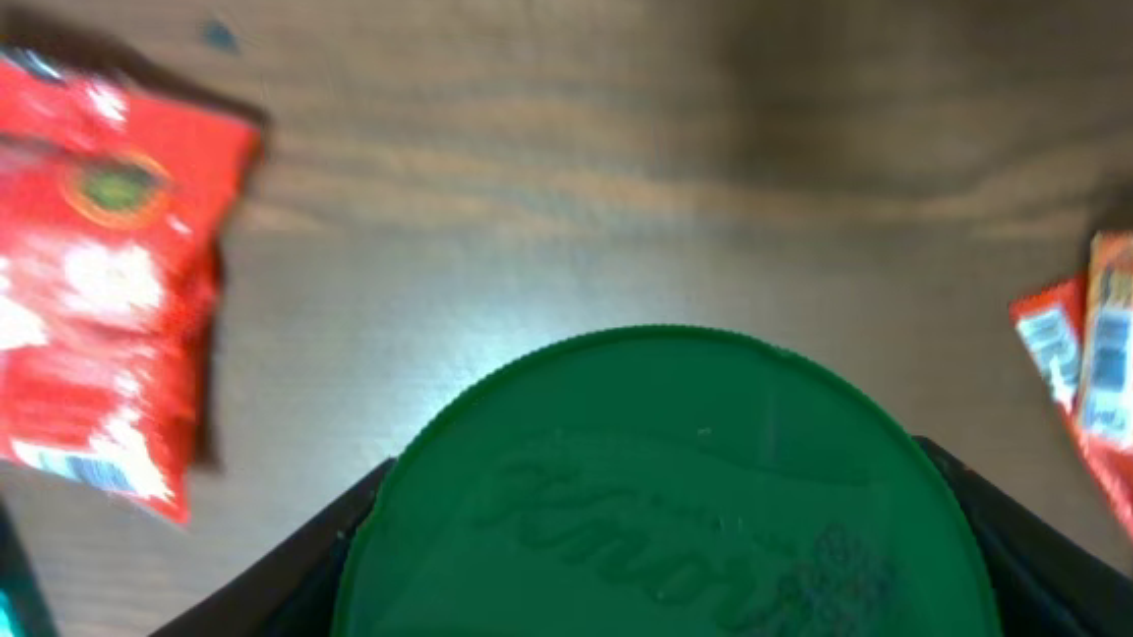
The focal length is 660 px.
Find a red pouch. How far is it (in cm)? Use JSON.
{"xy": [125, 159], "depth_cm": 23.4}
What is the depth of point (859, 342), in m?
0.258
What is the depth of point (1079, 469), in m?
0.262
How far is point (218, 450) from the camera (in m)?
0.274
